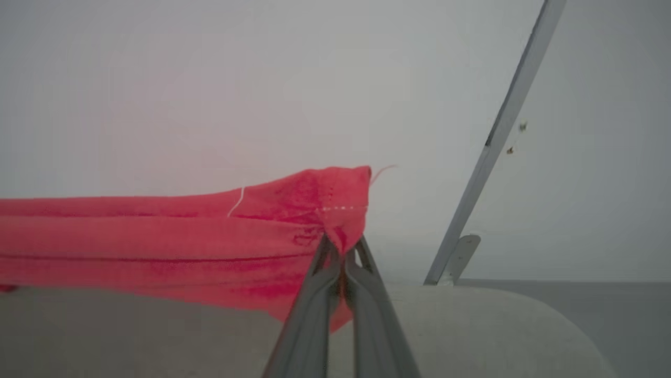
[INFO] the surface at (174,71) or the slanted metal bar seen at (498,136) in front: The surface at (174,71)
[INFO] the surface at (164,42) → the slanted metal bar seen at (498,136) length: 39.5 centimetres
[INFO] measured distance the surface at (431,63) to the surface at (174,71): 26.9 centimetres
